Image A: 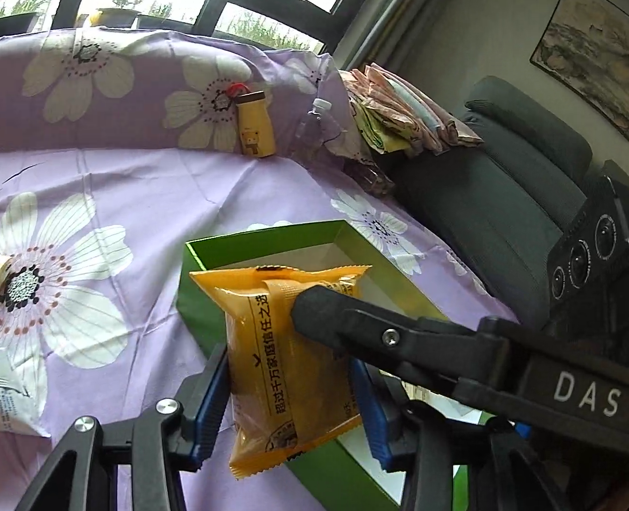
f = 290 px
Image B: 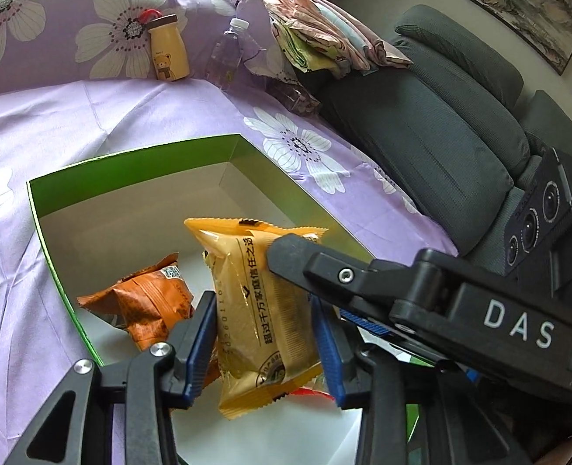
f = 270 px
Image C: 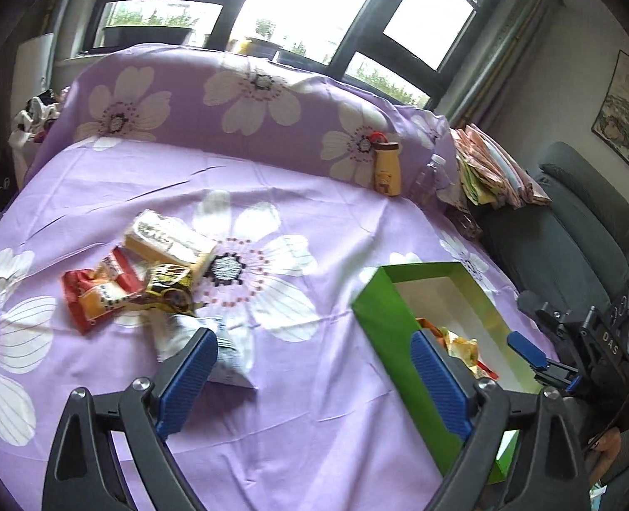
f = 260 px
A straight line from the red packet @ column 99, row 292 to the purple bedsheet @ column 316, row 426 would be 22.5 centimetres long.
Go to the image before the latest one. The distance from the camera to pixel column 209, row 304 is 9.9 centimetres.
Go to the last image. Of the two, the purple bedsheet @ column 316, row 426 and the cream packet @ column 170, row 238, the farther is the cream packet.
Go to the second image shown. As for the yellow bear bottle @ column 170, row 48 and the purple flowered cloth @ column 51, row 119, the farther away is the yellow bear bottle.
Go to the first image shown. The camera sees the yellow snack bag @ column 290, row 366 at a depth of 9.7 centimetres.
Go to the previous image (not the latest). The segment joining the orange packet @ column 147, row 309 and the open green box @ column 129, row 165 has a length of 11.2 centimetres.
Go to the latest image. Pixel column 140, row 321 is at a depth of 18.7 centimetres.
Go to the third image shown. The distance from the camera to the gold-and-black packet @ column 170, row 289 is 17.5 centimetres.
